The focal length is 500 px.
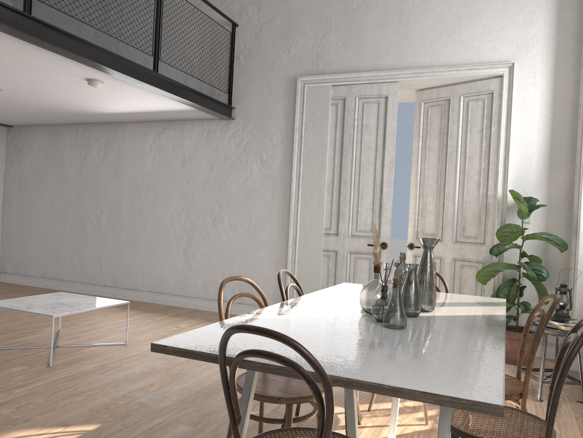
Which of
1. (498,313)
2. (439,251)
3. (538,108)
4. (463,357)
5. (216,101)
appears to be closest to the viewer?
(463,357)

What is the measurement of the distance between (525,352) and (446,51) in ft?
10.3

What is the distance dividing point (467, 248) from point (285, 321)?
375cm

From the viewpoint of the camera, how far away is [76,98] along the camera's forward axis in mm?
5710

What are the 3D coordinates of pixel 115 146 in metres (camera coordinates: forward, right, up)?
(7.16, -2.50, 1.08)

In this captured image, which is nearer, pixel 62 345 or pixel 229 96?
pixel 62 345

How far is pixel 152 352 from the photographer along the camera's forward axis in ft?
14.5

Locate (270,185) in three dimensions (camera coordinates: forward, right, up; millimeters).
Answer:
(6192, -262, 462)

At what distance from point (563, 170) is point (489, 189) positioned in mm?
690

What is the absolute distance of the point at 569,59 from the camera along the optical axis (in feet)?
16.2

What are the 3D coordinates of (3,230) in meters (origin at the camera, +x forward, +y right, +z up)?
(8.03, -4.59, -0.12)

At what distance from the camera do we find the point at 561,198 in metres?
4.95

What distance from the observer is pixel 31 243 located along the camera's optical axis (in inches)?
307

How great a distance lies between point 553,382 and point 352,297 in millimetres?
1168

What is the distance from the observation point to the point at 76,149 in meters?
7.45

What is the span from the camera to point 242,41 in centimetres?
637

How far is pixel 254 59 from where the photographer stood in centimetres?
631

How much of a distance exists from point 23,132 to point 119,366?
547cm

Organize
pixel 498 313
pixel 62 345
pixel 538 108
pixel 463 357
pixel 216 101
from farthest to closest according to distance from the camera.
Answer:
1. pixel 216 101
2. pixel 538 108
3. pixel 62 345
4. pixel 498 313
5. pixel 463 357

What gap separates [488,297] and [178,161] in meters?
4.62

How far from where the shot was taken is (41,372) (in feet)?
12.2

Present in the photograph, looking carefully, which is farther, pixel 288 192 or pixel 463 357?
pixel 288 192

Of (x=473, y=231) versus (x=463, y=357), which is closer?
(x=463, y=357)
